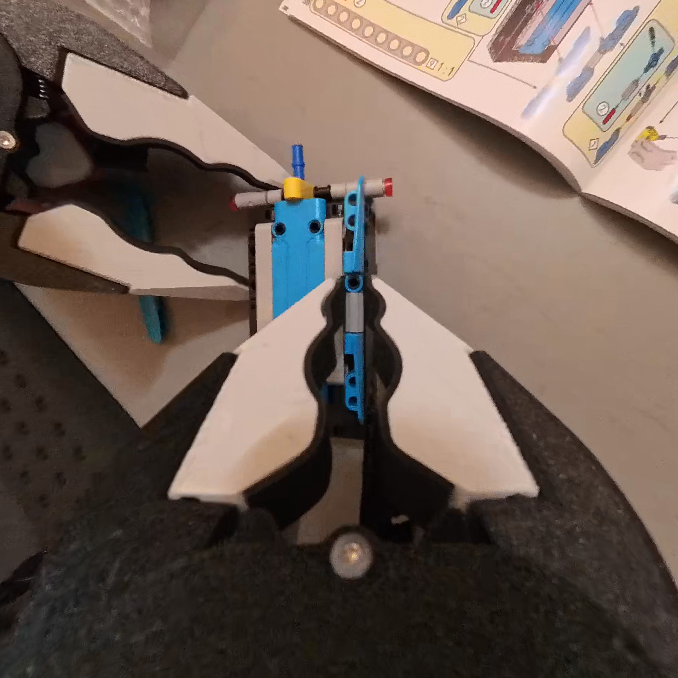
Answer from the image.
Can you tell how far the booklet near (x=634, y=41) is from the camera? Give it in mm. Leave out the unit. 128
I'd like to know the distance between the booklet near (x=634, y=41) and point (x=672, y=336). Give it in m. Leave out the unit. 0.116
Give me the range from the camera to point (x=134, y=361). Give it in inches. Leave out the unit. 9.7
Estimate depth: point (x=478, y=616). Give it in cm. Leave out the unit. 4.7
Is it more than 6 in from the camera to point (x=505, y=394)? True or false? False.
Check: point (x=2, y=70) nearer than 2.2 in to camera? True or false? False.
